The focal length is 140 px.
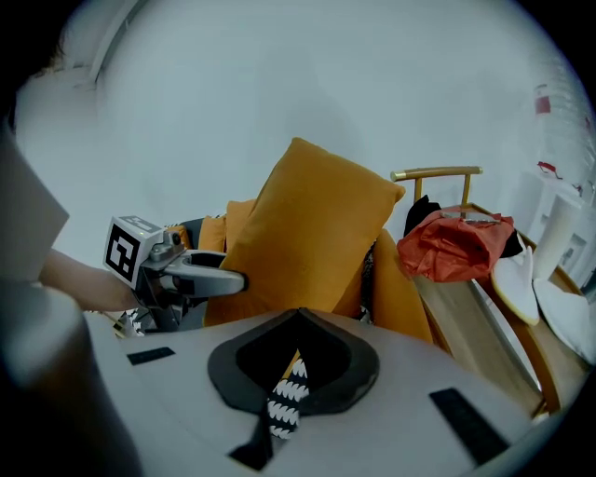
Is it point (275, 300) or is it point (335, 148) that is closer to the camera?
point (275, 300)

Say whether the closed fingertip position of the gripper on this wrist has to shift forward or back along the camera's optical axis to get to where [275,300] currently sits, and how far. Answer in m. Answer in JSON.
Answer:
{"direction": "forward", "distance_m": 0.057}

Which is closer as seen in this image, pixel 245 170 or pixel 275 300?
pixel 275 300

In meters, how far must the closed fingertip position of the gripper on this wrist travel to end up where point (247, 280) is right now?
0.080

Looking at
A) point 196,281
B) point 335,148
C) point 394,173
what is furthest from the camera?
point 335,148

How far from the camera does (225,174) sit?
1.713 feet

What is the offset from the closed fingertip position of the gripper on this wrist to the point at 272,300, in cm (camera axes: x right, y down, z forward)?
(-2.6, 2.4, 5.8)

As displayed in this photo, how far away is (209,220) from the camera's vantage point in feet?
1.835

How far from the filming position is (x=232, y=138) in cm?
43.7

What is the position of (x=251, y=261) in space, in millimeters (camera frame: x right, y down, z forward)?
(-58, 28, 167)

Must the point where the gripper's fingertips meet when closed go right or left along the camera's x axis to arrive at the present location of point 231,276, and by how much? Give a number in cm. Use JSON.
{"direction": "left", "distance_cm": 7.0}

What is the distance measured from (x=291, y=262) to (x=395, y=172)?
32.4 cm

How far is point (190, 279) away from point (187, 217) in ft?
2.616

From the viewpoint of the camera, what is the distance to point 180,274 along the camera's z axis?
5.10 inches

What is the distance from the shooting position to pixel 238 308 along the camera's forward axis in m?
0.164

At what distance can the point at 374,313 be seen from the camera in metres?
0.323

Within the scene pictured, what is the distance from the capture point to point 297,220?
16.5 centimetres

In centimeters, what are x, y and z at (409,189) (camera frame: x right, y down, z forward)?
(37.2, -16.5, 38.9)

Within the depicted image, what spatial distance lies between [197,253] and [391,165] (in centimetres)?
55.6

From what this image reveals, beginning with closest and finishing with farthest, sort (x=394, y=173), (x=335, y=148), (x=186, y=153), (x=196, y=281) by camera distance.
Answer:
(x=196, y=281) < (x=394, y=173) < (x=335, y=148) < (x=186, y=153)

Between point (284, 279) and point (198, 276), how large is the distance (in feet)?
0.326

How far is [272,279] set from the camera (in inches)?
6.50

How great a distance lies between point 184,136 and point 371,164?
0.796 m

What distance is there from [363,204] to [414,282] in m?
0.313

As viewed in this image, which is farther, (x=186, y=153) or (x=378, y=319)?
(x=186, y=153)

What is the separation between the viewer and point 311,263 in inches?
6.48

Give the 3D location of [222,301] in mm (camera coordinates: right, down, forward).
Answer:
(-100, 82, 162)
